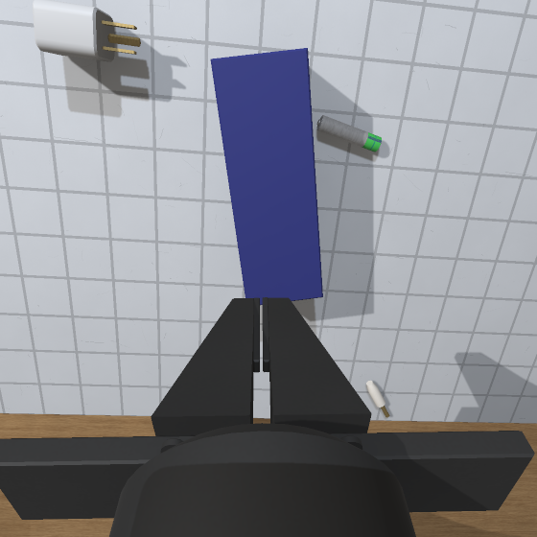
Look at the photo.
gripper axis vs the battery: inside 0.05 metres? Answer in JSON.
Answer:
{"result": false}
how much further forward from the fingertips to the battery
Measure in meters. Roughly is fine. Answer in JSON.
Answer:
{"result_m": 0.17}
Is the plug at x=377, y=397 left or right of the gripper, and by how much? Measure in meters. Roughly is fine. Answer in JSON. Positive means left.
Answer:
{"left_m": -0.10}
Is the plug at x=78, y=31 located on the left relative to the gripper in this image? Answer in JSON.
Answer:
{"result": true}
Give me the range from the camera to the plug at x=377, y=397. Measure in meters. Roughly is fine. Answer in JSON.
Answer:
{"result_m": 0.37}
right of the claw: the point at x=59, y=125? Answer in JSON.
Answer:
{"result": false}
